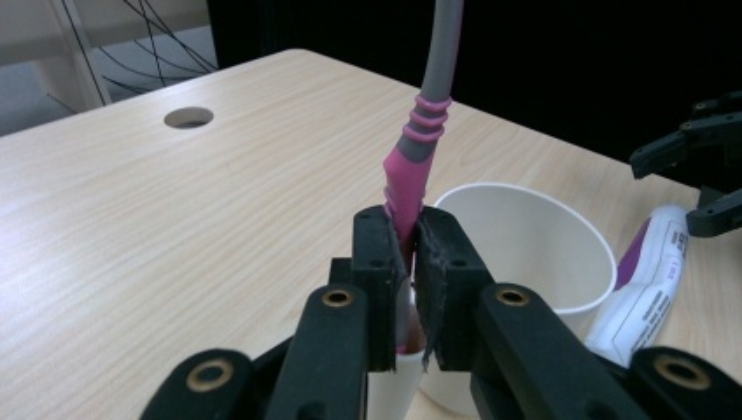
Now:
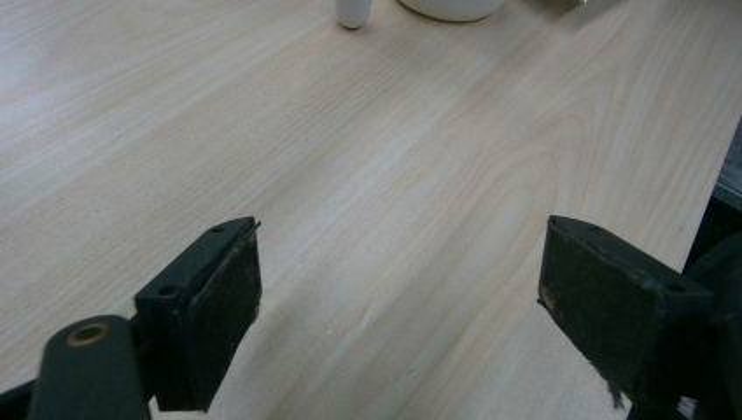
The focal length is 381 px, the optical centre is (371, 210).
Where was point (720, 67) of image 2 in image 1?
out of view
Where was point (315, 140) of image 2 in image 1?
out of view
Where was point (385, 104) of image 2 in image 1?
out of view
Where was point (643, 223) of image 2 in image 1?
out of view
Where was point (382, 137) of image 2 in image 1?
out of view
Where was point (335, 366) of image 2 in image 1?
out of view
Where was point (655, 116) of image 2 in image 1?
out of view
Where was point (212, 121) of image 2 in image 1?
out of view
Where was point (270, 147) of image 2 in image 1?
out of view
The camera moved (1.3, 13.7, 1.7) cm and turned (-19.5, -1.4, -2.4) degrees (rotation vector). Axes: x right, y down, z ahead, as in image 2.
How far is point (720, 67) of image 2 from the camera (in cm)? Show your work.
In image 1: out of view, so can't triangulate
Depth by eye: about 20.8 cm
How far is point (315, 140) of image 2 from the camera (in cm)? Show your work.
In image 1: out of view, so can't triangulate
Depth by eye: about 15.5 cm
